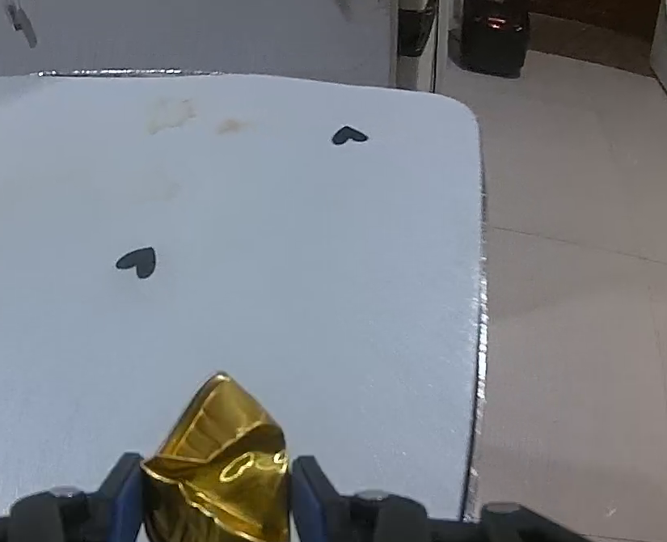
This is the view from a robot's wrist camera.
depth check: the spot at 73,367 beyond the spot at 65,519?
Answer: yes
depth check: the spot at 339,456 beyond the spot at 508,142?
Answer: no
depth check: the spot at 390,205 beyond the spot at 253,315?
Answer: yes
